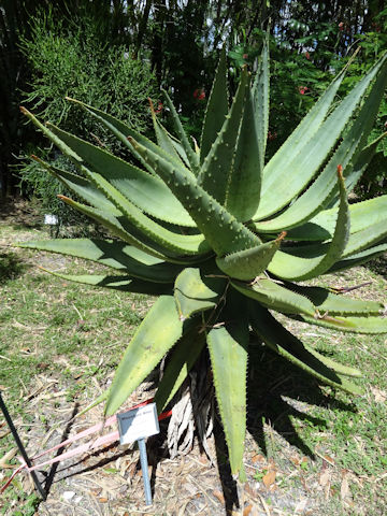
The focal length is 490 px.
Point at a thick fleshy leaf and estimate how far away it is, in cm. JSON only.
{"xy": [231, 375], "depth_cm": 135.0}
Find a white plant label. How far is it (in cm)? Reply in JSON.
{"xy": [138, 424], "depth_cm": 152.0}
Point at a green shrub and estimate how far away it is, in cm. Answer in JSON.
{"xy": [80, 80], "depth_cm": 367.3}
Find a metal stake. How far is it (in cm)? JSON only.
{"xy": [145, 471], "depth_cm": 156.1}
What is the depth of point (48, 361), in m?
2.281
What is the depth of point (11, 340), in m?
2.439
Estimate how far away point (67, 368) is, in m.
2.236
